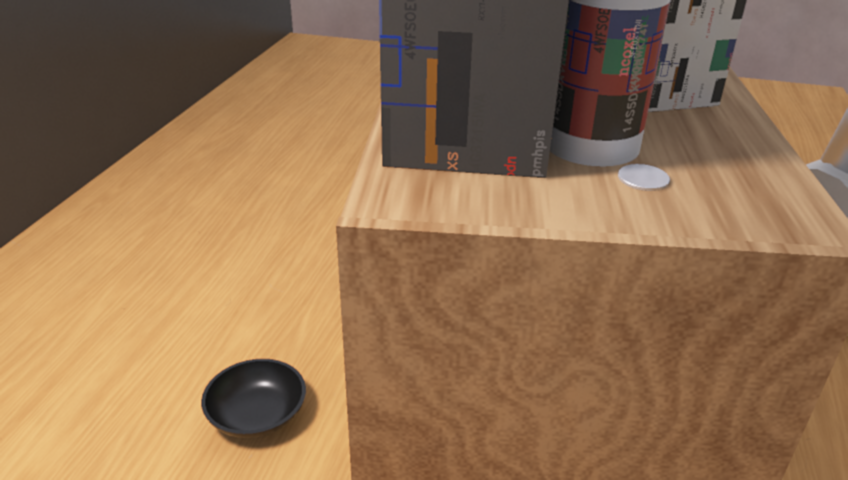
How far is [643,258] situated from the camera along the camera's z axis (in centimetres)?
32.4

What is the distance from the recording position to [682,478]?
40.2cm

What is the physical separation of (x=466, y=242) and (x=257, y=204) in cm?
55.9

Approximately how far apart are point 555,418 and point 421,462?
0.084 meters

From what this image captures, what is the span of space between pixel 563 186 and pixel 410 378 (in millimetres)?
128

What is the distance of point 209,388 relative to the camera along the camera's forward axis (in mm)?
565

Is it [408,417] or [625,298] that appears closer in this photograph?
[625,298]

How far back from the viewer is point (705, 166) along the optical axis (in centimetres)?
38.5

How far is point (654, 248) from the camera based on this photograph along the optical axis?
0.320 meters

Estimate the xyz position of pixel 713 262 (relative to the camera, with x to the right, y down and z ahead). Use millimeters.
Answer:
(130, 10, 322)

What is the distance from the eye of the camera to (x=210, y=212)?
82.5 cm

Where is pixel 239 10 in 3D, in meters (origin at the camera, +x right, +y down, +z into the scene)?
(-0.303, -0.377, 1.175)

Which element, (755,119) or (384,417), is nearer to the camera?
(384,417)

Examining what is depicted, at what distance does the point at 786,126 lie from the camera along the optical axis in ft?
3.451

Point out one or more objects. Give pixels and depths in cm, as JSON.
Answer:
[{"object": "coin", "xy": [643, 177], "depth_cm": 36.9}]

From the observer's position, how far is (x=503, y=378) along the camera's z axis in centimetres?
37.2

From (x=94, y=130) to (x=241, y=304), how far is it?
13.92 inches

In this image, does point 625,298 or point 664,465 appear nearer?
point 625,298
